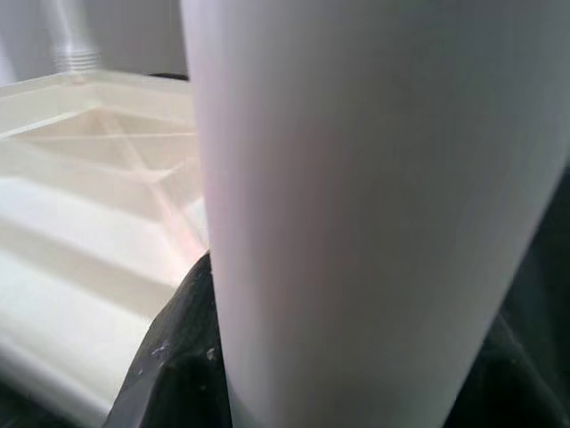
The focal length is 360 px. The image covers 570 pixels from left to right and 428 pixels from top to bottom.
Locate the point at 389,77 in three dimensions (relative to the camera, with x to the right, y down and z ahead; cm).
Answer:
(1.3, -1.6, 4.3)

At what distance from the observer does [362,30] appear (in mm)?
42

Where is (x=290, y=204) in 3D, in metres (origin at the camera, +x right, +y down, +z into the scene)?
(0.001, -0.001, 0.052)

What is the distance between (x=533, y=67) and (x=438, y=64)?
0.038 ft

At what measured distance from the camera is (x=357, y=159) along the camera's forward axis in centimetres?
4.7

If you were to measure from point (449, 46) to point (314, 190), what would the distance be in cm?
2.4

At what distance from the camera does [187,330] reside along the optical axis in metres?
0.06

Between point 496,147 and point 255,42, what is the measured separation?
0.112 feet

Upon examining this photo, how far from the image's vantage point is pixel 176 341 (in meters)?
0.06

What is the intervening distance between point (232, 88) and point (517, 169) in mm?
41

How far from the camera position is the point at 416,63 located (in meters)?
0.04

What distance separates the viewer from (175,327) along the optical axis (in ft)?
0.20

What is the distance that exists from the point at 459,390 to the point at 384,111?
0.05 meters

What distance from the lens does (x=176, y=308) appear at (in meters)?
0.06

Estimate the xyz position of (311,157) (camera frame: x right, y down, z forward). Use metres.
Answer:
(0.004, -0.007, 0.049)

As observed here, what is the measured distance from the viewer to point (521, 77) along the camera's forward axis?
0.142 ft

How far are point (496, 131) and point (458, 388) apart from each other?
43mm

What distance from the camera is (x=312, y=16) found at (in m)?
0.04
